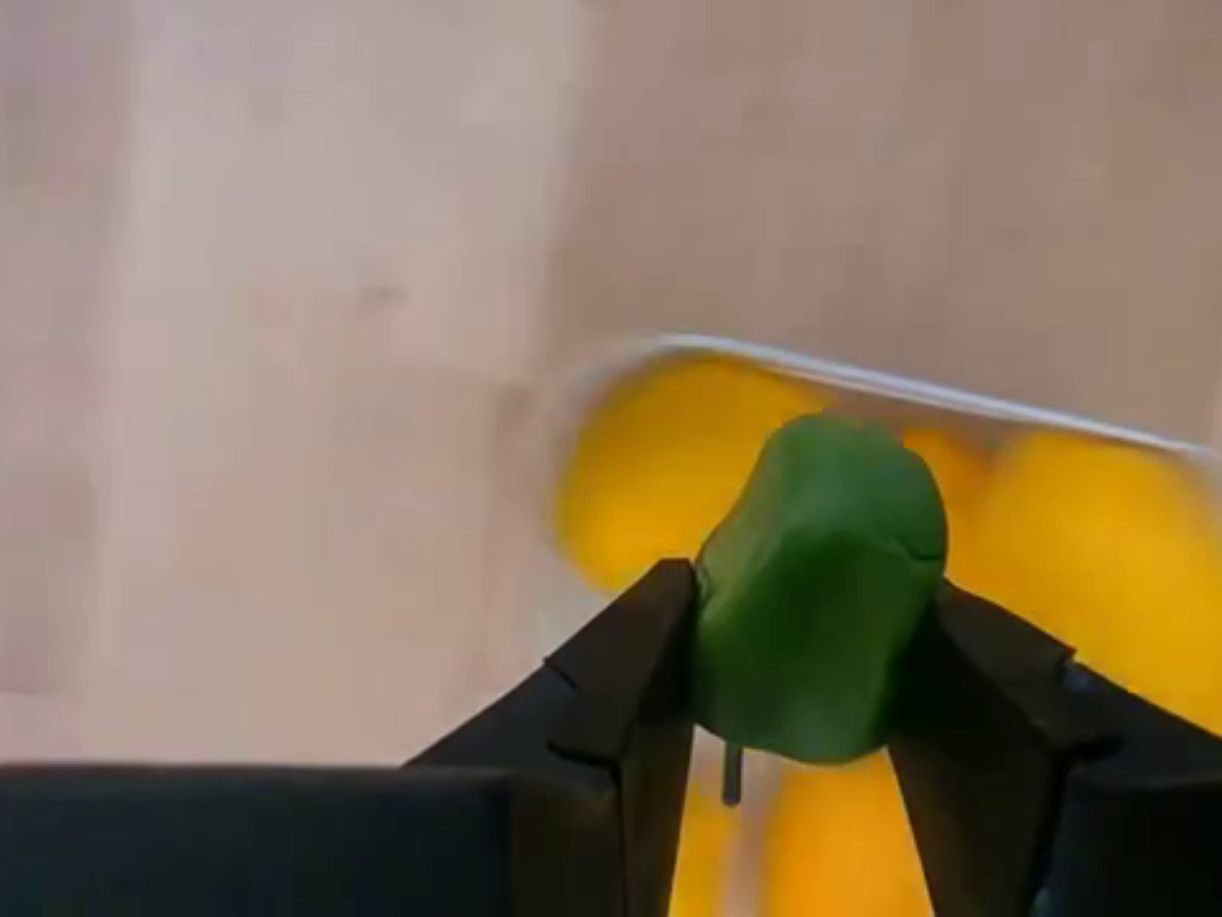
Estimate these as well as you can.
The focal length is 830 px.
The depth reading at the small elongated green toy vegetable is 80 millimetres.
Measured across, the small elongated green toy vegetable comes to 26 millimetres.
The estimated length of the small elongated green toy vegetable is 37 millimetres.
